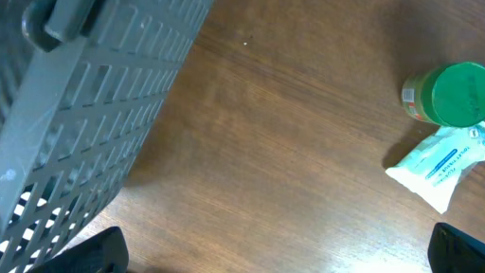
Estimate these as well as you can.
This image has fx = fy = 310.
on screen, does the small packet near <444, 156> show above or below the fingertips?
In the 2D image, the small packet near <444, 156> is above the fingertips.
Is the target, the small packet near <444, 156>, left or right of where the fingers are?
Going by the photo, right.
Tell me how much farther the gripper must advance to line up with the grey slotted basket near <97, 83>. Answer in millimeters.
106 mm ahead.
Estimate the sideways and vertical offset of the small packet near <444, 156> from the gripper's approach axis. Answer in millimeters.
The sideways and vertical offset from the gripper's axis to the small packet near <444, 156> is 191 mm to the right and 110 mm down.
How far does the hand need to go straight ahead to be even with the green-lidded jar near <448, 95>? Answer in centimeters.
22.0 cm ahead.
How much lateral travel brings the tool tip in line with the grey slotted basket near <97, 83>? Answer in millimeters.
Something like 109 mm to the left.
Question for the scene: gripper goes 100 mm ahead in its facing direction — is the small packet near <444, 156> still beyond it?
yes
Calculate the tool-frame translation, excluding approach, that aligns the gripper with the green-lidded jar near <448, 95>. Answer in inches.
You'd move 6.6 in to the right and 1.1 in down.
